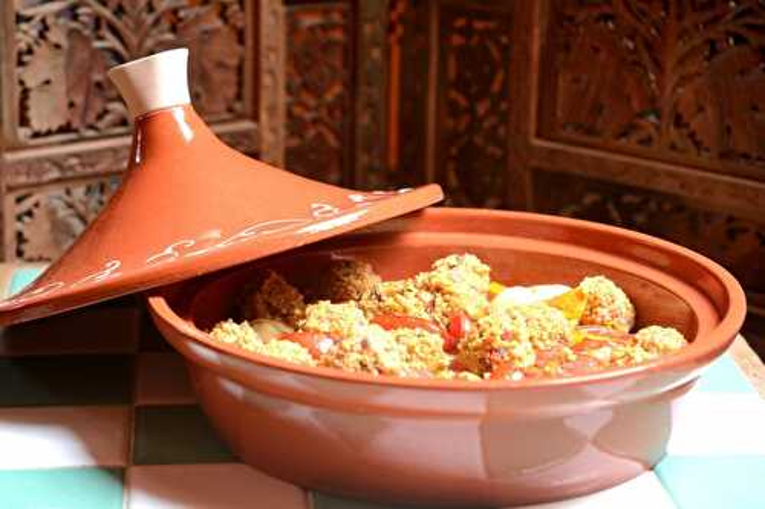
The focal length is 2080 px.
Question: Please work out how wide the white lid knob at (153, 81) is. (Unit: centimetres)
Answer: approx. 3.6 cm

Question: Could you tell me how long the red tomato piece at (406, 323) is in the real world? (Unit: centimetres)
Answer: approx. 3.5 cm

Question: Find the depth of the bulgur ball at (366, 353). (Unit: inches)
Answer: approx. 36.0 in

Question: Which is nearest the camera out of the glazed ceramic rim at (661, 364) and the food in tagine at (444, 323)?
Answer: the glazed ceramic rim

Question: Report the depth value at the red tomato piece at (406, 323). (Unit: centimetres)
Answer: approx. 101.3 cm

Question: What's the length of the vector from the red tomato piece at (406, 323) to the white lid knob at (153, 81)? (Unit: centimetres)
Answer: approx. 18.0 cm

